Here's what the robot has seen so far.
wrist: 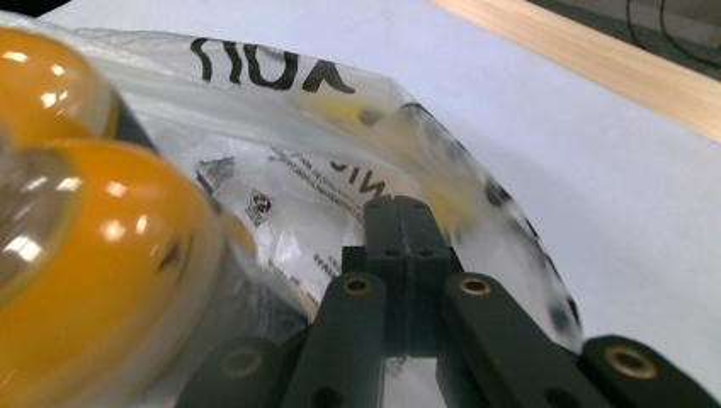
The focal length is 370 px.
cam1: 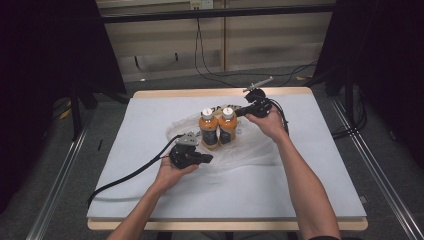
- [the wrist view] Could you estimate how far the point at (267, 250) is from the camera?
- Close to 196 millimeters.
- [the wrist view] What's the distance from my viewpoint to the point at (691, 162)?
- About 197 millimeters from the camera.
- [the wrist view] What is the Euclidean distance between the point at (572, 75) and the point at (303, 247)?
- The distance is about 202 millimeters.
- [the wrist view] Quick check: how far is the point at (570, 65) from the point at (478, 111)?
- About 89 millimeters.
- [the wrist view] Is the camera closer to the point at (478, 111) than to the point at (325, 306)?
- No
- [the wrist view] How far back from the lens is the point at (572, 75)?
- About 238 millimeters.
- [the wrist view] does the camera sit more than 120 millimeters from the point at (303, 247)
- Yes
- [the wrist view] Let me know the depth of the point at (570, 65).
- 260 millimeters.
